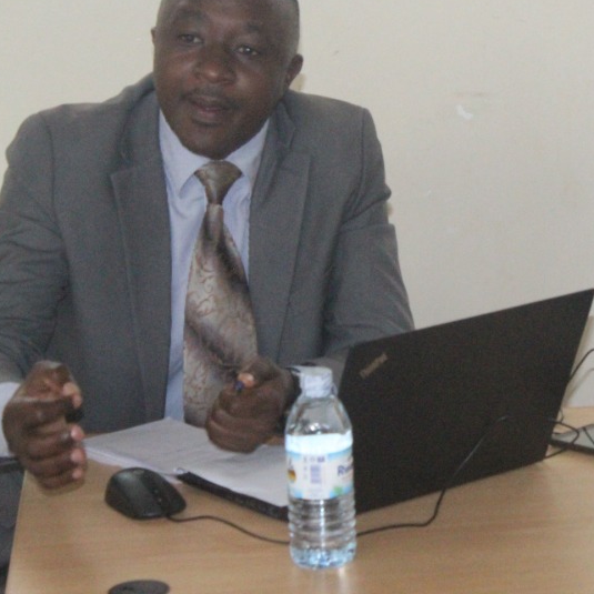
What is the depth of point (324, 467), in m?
2.65
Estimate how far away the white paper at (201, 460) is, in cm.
292.4
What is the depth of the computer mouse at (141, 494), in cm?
278.7
